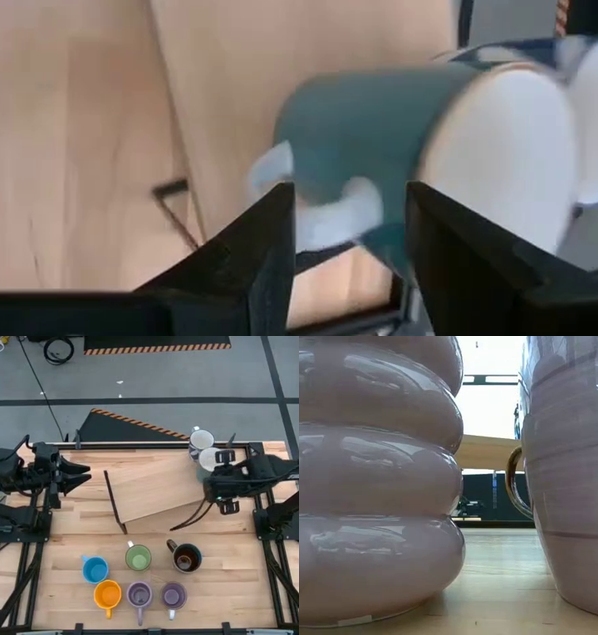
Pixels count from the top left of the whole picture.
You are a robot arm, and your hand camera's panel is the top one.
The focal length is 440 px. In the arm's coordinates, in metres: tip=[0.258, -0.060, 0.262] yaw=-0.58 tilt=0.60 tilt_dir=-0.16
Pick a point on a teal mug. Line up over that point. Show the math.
Teal mug: pixel (426, 148)
Where the gripper would land: (196, 130)
Error right in the image ≈ 0.050 m
Error up in the image ≈ 0.004 m
Image right, in the arm's axes = (cos(yaw), sin(yaw)) = (cos(-0.58), sin(-0.58)) = (0.836, -0.548)
Image up, in the arm's axes = (-sin(yaw), cos(yaw)) = (0.548, 0.836)
Move = error right × image right + error up × image up = 0.050 × (0.836, -0.548) + 0.004 × (0.548, 0.836) = (0.044, -0.024) m
Target = tip + move = (0.258, -0.060) + (0.044, -0.024) = (0.302, -0.084) m
Distance to move = √(0.044² + (-0.024)²) = 0.050 m
Already lined up (within 0.02 m)? 0.050 ≥ 0.02, so no
